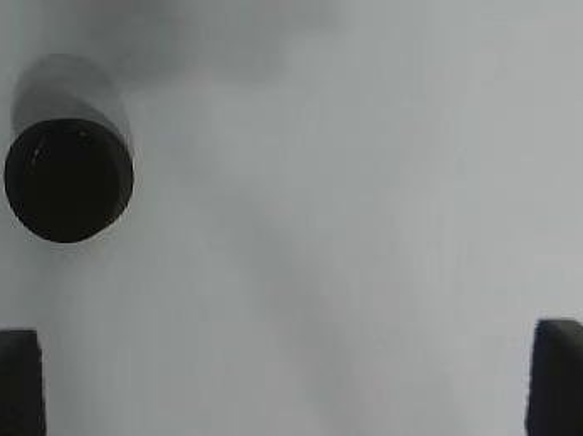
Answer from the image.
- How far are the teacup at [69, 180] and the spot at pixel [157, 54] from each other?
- 0.064 metres
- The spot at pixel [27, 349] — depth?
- 0.113 metres
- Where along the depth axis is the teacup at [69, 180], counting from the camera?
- 0.345 metres
